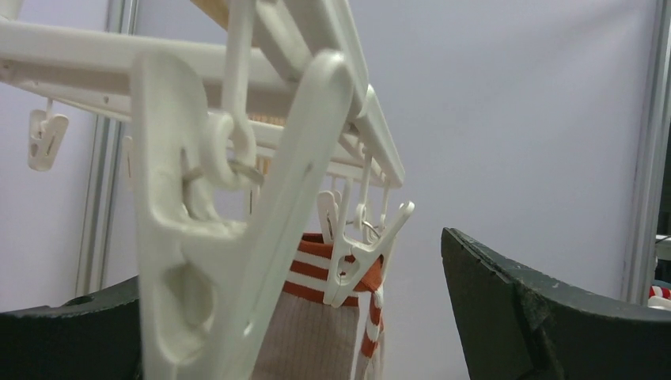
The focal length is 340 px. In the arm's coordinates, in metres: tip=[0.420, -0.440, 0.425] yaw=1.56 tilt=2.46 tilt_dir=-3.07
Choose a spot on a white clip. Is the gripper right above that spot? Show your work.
White clip: pixel (47, 128)
Spot straight below the gripper: (339, 265)
Gap right in the image: about -0.262 m
Gap up in the image: about 0.144 m
Image right, in the arm's axes = (cos(yaw), sin(yaw)) = (cos(1.56), sin(1.56)) = (0.011, 1.000)
Image up, in the arm's axes = (-sin(yaw), cos(yaw)) = (-1.000, 0.011)
Move = gap right * image right + gap up * image up = -0.262 * (0.011, 1.000) + 0.144 * (-1.000, 0.011) = (-0.147, -0.260) m
Target = tip + move = (0.420, -0.440) + (-0.147, -0.260) = (0.273, -0.700) m
Distance to move = sqrt((-0.147)^2 + (-0.260)^2) = 0.299 m
Lined up (within 0.02 m)? 0.299 >= 0.02, so no
